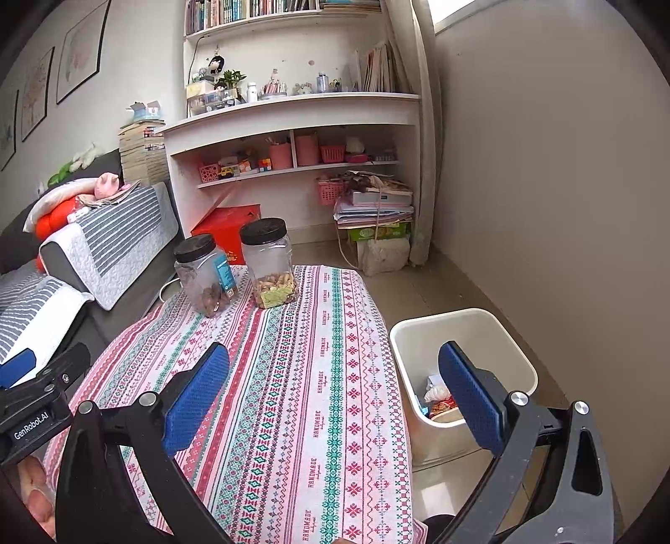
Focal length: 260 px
Give me the difference in range between point [147, 158] and the cream waste bin at pixel [460, 330], the first being farther.
Answer:
39.6 centimeters.
How far from the cream waste bin at pixel [460, 330] is point [346, 384]?
Answer:
27.7 centimeters.
Depth reading at the tablecloth at pixel [293, 376]?
Answer:
37.3 centimeters.
